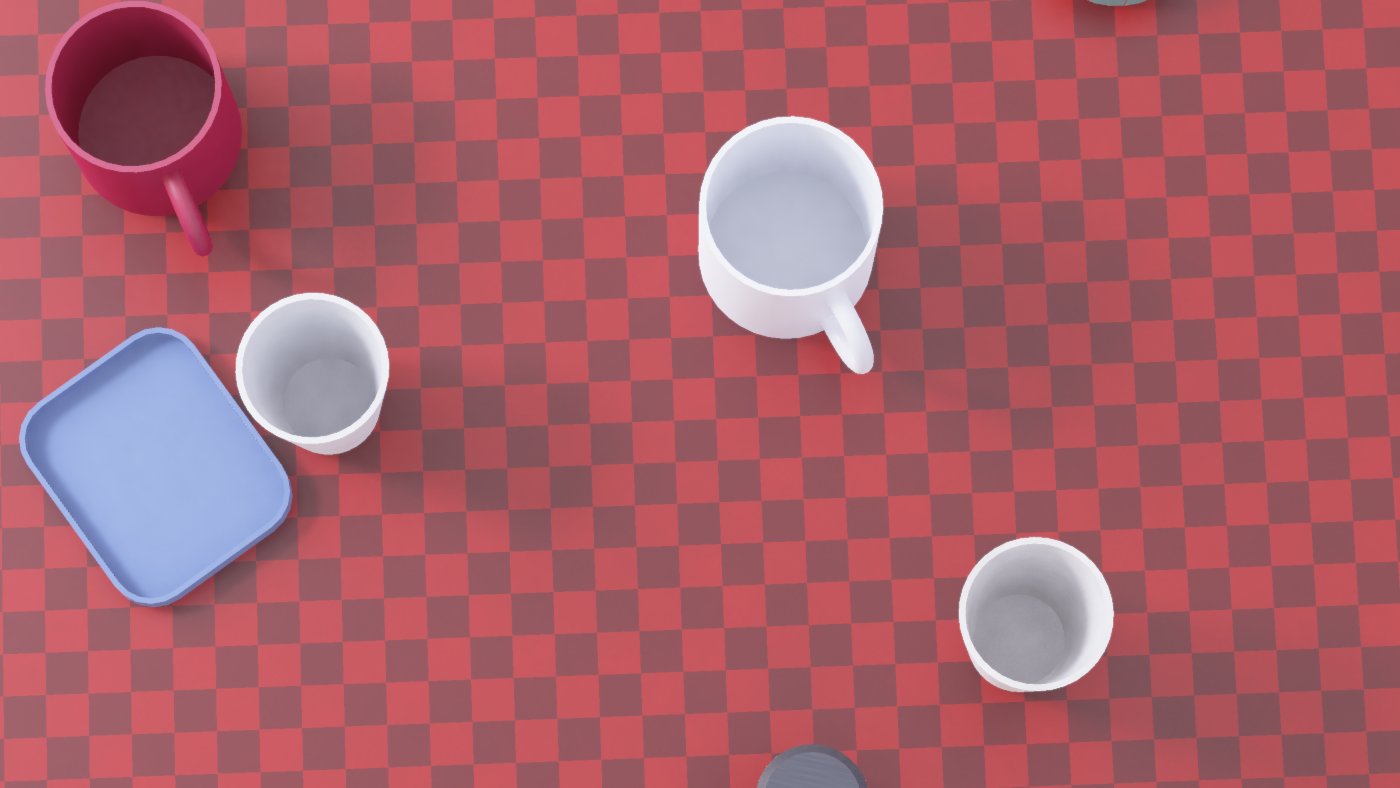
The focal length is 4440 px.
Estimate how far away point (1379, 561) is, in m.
2.20
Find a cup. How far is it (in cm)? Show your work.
Position in the image: (1035, 615)
Edge pixels: (959, 614), (1112, 614)
Apparent span = 1112 - 959 = 153 px
True span ≈ 7.5 cm
Depth = focal length × true span / apparent span = 4440 × 7.5 / 153 = 217.6 cm
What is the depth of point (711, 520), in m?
2.21
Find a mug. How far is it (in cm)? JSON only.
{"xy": [792, 233], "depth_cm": 222.7}
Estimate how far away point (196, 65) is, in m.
2.24
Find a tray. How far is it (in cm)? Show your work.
Position in the image: (155, 467)
Edge pixels: (85, 369), (225, 564)
Apparent span = √((225 - 85)² + (564 - 369)²) = 240 px
True span ≈ 12.3 cm
Depth = focal length × true span / apparent span = 4440 × 12.3 / 240 = 227.6 cm
